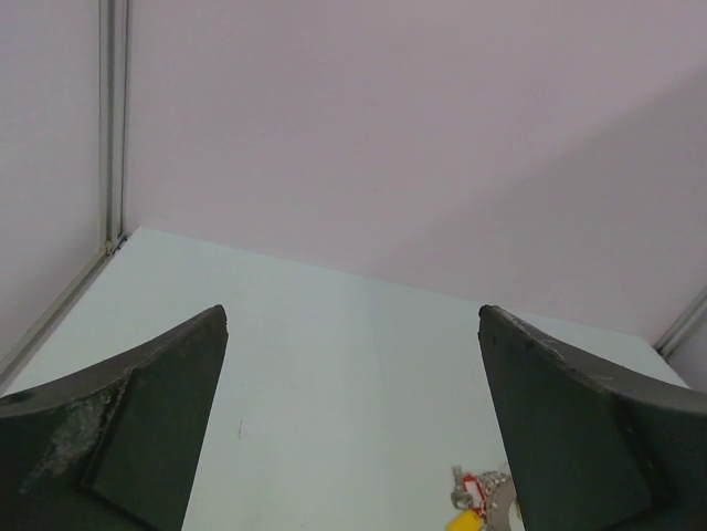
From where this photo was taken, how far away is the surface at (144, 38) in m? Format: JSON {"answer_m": 0.608}
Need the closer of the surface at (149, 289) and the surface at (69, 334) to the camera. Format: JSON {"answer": "surface at (69, 334)"}
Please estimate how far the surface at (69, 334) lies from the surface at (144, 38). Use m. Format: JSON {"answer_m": 0.420}
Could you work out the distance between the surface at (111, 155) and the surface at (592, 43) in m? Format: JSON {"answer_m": 0.765}
